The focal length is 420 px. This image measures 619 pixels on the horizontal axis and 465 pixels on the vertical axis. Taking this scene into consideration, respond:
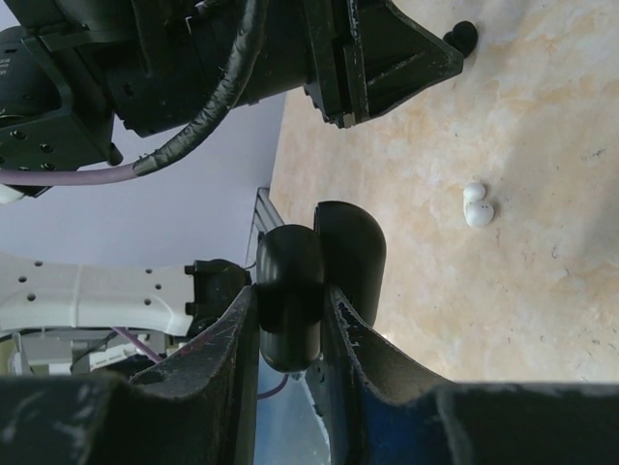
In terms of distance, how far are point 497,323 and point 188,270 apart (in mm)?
323

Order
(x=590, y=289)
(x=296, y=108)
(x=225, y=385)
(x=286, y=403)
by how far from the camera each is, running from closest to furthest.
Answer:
(x=225, y=385)
(x=590, y=289)
(x=286, y=403)
(x=296, y=108)

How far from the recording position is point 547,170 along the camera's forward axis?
22.5 cm

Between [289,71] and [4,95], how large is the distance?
5.58 inches

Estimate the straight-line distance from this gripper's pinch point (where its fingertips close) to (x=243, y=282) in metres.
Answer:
0.339

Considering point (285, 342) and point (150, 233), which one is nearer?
point (285, 342)

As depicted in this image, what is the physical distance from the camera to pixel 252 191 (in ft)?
2.558

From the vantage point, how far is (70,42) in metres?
0.190

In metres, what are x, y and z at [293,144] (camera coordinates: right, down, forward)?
(-0.024, -0.129, 0.617)

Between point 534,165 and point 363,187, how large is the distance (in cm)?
19.7

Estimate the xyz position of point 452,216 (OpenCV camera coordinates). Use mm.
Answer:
(100, -11, 295)

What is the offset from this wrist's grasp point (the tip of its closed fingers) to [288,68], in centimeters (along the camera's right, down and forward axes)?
(-0.6, -11.0, 7.7)

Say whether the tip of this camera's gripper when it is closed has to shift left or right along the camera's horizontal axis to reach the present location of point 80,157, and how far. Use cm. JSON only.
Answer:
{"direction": "left", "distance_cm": 11.8}

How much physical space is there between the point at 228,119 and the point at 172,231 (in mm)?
227

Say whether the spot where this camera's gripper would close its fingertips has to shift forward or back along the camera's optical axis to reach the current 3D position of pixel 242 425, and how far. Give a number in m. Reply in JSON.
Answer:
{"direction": "back", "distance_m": 0.060}

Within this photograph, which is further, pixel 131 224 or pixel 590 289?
pixel 131 224

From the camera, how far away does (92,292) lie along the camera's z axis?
40.5 centimetres

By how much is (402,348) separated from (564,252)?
163 mm

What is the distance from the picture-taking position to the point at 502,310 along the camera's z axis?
0.250 metres

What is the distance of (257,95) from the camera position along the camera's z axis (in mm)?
234

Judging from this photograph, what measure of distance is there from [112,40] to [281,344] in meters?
0.159

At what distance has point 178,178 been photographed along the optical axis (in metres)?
0.722

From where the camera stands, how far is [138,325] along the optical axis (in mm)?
433

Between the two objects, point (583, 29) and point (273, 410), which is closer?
point (583, 29)

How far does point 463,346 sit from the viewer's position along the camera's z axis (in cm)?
27.9

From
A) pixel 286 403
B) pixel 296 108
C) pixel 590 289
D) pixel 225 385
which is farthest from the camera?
pixel 296 108

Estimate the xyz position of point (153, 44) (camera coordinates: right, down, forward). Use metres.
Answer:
(-0.073, -0.088, 0.194)
